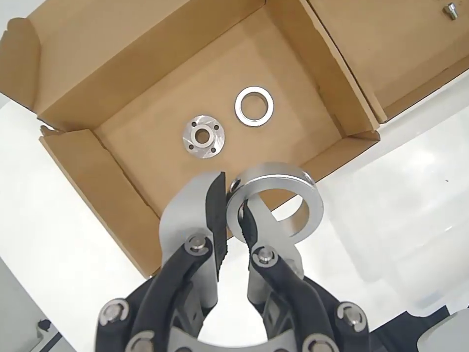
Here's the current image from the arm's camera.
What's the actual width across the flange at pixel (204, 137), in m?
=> I'd put it at 0.057 m.
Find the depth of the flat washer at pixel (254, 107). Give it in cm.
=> Roughly 31.2 cm from the viewpoint.
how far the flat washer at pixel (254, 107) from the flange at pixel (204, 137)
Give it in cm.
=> approx 7.8 cm
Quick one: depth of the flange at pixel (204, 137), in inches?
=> 12.5 in from the camera.
